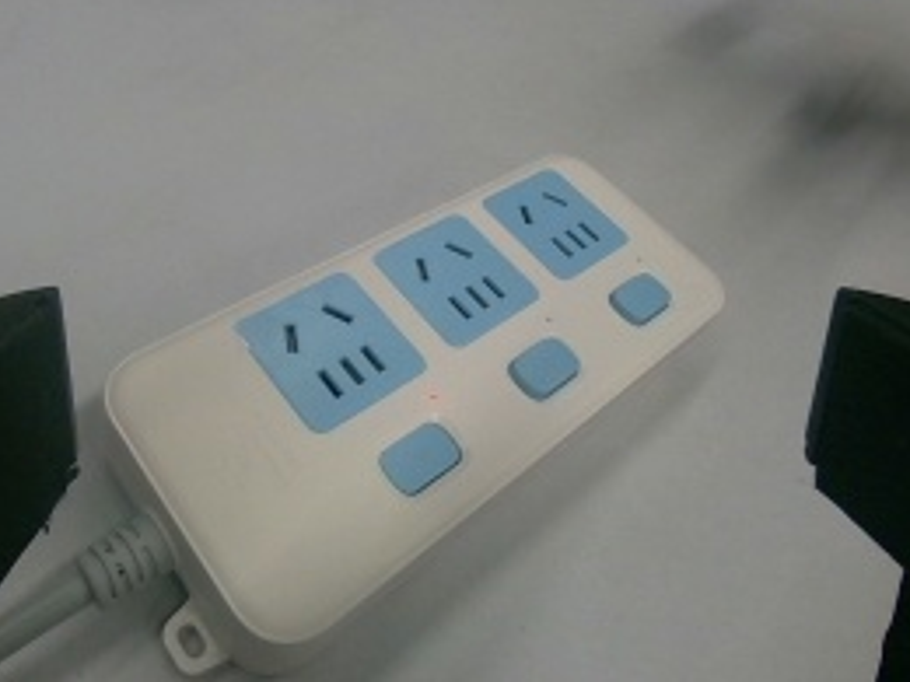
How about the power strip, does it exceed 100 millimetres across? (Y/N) N.
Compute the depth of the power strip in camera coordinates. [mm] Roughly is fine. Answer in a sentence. The depth is 169 millimetres.
